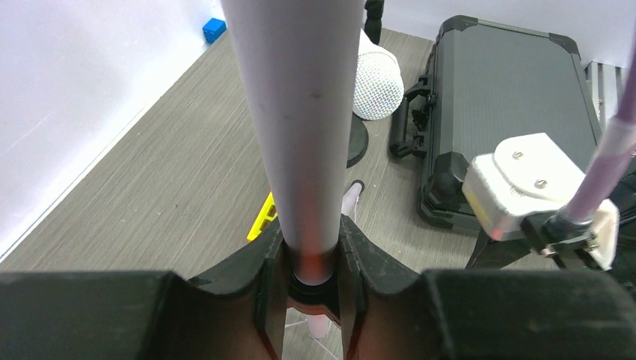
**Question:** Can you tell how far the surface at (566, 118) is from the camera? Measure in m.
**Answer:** 0.410 m

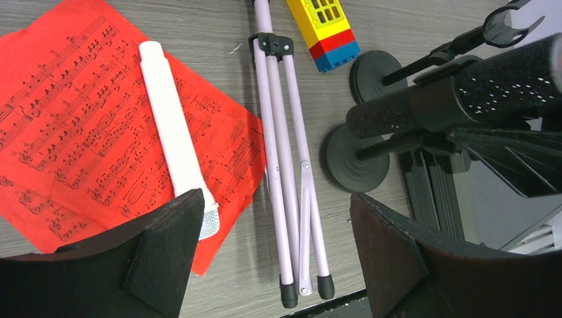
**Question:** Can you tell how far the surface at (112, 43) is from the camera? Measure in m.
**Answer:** 0.324 m

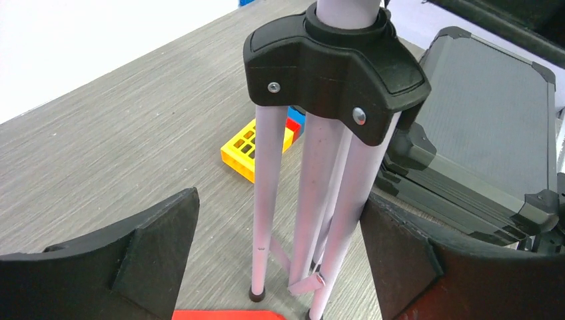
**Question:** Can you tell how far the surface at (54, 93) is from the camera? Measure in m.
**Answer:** 0.490 m

